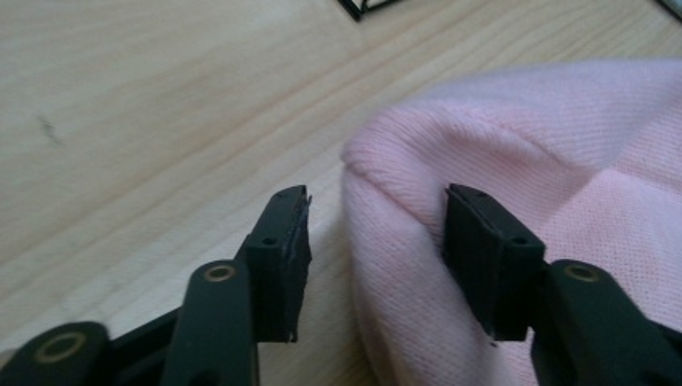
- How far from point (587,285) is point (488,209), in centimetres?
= 2.7
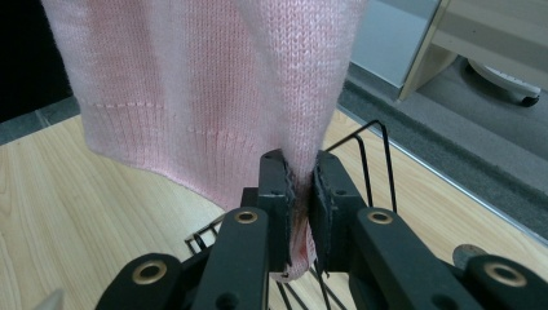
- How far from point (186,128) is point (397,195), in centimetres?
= 31.0
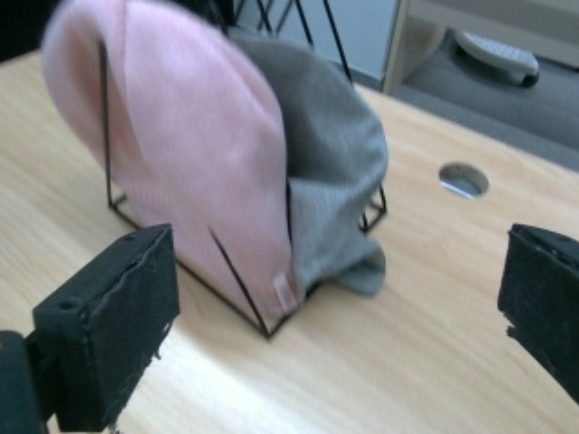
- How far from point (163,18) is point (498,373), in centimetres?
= 29.1
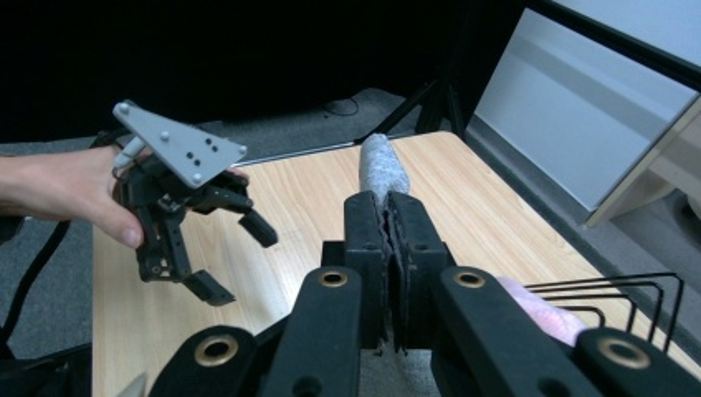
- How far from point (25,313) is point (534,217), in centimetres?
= 127.0
